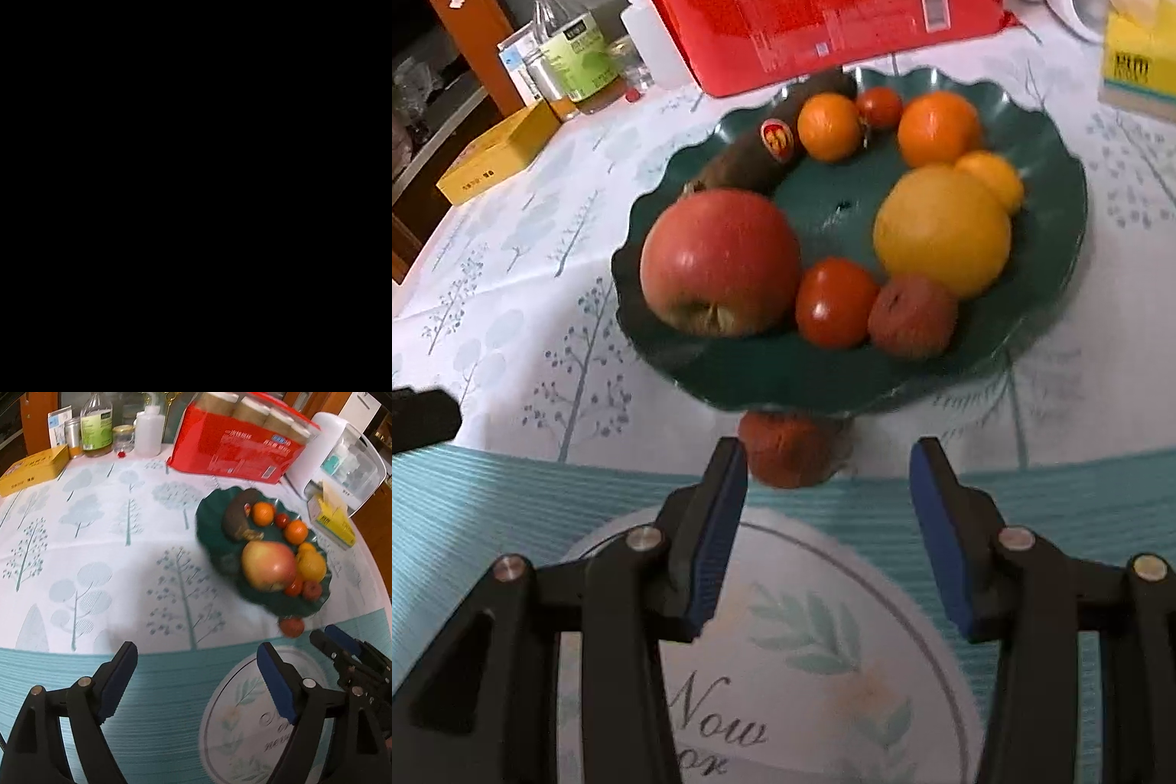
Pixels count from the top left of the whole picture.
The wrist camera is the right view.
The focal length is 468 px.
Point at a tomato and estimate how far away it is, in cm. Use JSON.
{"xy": [836, 302], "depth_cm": 17.2}
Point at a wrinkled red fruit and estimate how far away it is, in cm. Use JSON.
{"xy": [912, 316], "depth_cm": 15.2}
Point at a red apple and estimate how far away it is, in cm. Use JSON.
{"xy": [720, 261], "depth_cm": 16.2}
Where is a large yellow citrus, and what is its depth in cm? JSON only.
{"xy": [941, 230], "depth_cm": 15.8}
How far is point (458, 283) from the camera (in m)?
0.34
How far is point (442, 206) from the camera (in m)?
1.02
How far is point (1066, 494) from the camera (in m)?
0.14
